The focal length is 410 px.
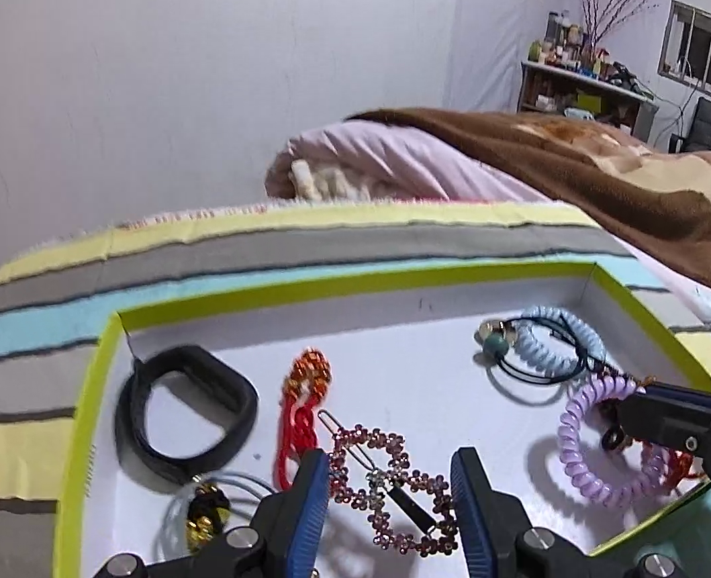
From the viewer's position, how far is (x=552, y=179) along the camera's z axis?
0.553 meters

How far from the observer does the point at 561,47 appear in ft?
6.284

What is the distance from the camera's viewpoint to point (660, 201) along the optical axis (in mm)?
515

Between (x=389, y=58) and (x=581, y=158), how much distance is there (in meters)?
1.050

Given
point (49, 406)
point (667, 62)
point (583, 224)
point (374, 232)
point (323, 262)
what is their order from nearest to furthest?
point (49, 406), point (323, 262), point (374, 232), point (583, 224), point (667, 62)

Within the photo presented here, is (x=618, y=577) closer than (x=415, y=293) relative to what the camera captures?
Yes

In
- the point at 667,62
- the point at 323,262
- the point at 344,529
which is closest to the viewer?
the point at 344,529

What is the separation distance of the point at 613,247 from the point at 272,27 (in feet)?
3.850

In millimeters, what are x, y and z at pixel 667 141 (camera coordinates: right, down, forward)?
(1753, -944, 1780)

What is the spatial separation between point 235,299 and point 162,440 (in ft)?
0.240

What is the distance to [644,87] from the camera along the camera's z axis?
1.605 meters

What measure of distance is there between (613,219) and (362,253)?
45.7 centimetres

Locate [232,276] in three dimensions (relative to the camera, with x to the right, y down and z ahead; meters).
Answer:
(-0.078, -0.009, 0.254)

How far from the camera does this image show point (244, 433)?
148 mm

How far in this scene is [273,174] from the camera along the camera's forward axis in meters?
0.671

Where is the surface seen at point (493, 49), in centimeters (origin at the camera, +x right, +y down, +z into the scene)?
(65.2, -123.8, 174.7)

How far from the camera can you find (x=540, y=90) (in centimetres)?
202.6

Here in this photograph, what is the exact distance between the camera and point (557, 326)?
0.202 meters

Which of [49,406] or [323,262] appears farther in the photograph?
[323,262]

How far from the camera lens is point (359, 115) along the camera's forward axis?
66.4 centimetres

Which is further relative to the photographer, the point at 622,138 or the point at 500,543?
the point at 622,138

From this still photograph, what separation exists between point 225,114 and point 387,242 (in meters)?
1.050

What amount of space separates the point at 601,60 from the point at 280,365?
261.0 cm
